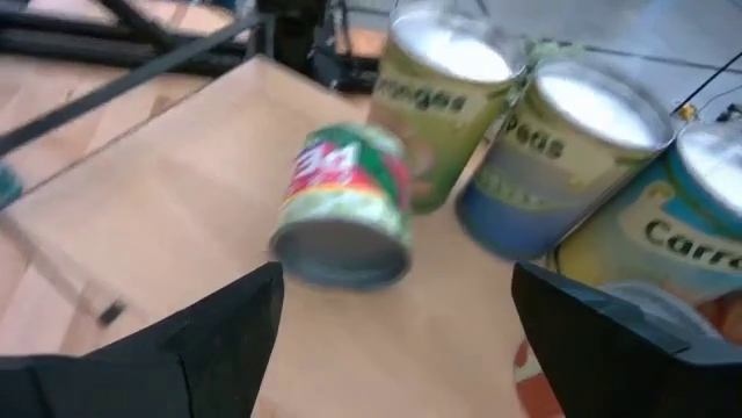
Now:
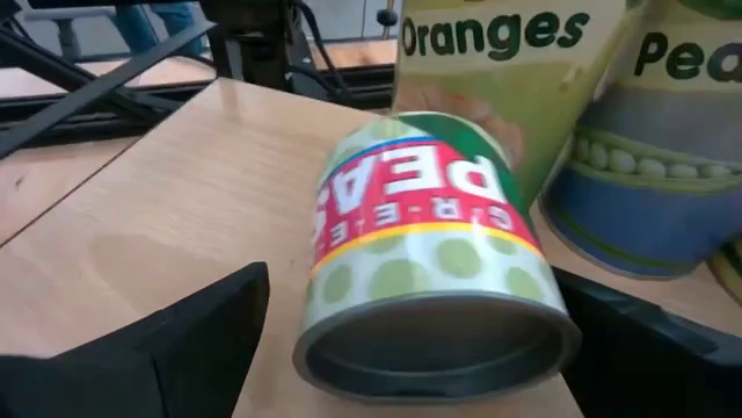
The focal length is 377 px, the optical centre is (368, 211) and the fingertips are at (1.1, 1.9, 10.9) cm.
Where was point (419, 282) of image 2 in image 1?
[333, 211]
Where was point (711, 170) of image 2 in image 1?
[530, 198]
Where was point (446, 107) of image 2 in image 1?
[392, 125]
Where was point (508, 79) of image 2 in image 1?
[424, 120]
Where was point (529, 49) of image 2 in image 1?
[434, 108]
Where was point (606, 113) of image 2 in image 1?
[495, 153]
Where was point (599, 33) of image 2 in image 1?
[473, 109]
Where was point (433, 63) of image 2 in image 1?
[387, 100]
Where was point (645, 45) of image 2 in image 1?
[510, 120]
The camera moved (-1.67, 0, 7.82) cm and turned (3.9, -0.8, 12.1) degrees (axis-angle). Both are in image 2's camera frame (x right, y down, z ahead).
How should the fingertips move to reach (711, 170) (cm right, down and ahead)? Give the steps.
Same point in image 1: (530, 198)
Lens distortion: small
Corrected for the turn = (530, 198) rotated by (-3.9, 0.8, -12.1) degrees = (532, 189)
Disparity in x = 532 - 711 = -179 px
Pixels from centre = 532 - 368 = 164 px
Depth = (focal length × move right - pixels from centre × move ahead) / disparity = (377 × (-1.67) - 164 × 7.82) / (-179) = (-629.59 - 1282.48) / (-179) = -1912.07 / (-179) = 10.7 cm
Right of the camera ≈ 9.9 cm
Down from the camera ≈ -1.2 cm
Offset = (right, down, depth) - fingertips = (9.9, -1.2, 10.7) - (1.1, 1.9, 10.9) = (8.8, -3.1, -0.2) cm
Between the fingers? no
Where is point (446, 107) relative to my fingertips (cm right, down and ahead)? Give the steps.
Same point in image 1: (392, 125)
Lens distortion: small
Corrected for the turn = (392, 125) rotated by (-3.9, 0.8, -12.1) degrees = (381, 148)
Disparity in x = 381 - 446 = -65 px
Pixels from centre = 381 - 368 = 13 px
Depth = (focal length × move right - pixels from centre × move ahead) / disparity = (377 × (-1.67) - 13 × 7.82) / (-65) = (-629.59 - 101.66) / (-65) = -731.25 / (-65) = 11.2 cm
Right of the camera = (x - centre x) × depth / focal length = (446 - 368) × 11.2 / 377 = 2.3 cm
Down from the camera = (y - centre y) × depth / focal length = (107 - 211) × 11.2 / 377 = -3.1 cm
Offset = (right, down, depth) - fingertips = (2.3, -3.1, 11.2) - (1.1, 1.9, 10.9) = (1.2, -5.0, 0.3) cm
Between the fingers? no
